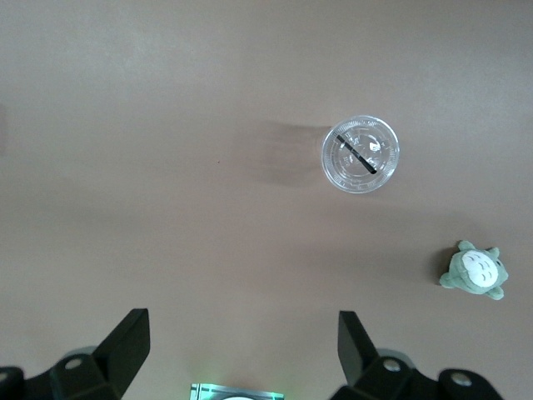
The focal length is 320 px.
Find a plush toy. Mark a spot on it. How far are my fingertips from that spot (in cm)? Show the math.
Where the fingertips would meet: at (247, 318), depth ~ 16.4 cm
Plush toy: at (476, 271), depth ~ 53.7 cm
Ahead = object depth - fingertip depth = 53.7 - 16.4 = 37.3 cm
Right of the fingertips ~ 36.1 cm
Down from the fingertips ~ 5.8 cm
Straight-line distance = sqrt(ahead**2 + right**2 + down**2) = sqrt(37.3**2 + 36.1**2 + 5.8**2) = 52.2 cm
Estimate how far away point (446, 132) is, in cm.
53.7
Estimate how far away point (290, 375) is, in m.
0.666
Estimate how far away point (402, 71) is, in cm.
51.2
